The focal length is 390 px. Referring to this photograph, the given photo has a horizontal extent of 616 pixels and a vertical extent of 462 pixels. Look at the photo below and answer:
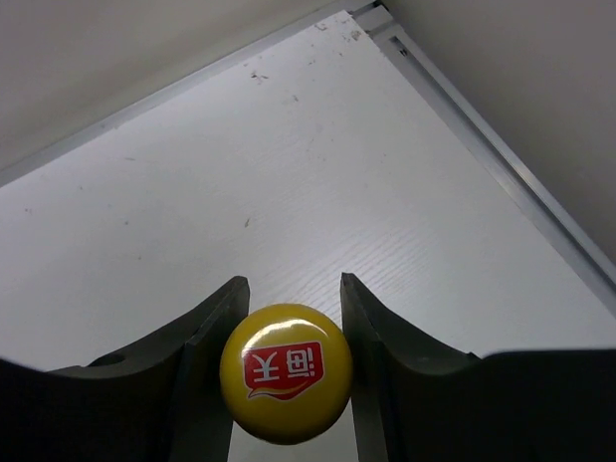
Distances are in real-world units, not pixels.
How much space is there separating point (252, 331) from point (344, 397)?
2.7cm

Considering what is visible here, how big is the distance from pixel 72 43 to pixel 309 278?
0.250 metres

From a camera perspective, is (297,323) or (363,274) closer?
(297,323)

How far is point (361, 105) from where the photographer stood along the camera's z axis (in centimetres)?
34.1

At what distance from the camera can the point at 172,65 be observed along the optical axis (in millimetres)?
358

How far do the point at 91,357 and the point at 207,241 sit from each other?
0.116m

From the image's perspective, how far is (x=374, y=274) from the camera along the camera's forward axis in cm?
29.3

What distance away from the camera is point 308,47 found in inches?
14.24

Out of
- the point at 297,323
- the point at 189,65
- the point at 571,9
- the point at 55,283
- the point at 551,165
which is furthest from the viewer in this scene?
the point at 189,65

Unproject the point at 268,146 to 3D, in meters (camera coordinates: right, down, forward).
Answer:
(-0.033, -0.070, 0.328)

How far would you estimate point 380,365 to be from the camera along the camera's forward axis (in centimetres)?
6.8

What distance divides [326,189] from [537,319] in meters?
0.183

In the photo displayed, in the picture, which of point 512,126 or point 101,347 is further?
point 512,126

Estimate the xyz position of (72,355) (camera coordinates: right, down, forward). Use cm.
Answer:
(-16.9, 8.9, 27.6)

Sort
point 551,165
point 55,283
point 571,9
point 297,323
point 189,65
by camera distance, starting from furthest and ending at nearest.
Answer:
point 189,65 → point 551,165 → point 55,283 → point 571,9 → point 297,323

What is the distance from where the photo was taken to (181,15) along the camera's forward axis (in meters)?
0.321

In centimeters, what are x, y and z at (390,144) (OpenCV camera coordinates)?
(6.9, -7.2, 32.8)

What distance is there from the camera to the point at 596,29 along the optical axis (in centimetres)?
25.2

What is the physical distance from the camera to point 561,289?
0.289m

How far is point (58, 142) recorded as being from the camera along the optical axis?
341 mm

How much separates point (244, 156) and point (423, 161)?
0.486ft

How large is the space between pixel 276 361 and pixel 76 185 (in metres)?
0.300
